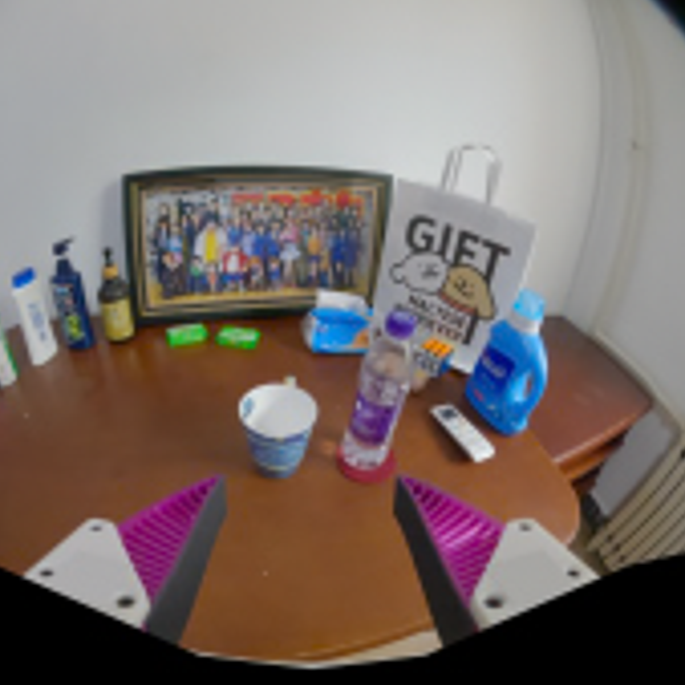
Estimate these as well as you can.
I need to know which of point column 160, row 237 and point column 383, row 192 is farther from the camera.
In this photo, of point column 160, row 237 and point column 383, row 192, the more distant one is point column 383, row 192.

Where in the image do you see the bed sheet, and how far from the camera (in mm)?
I can't tell, because I don't see any bed sheet.

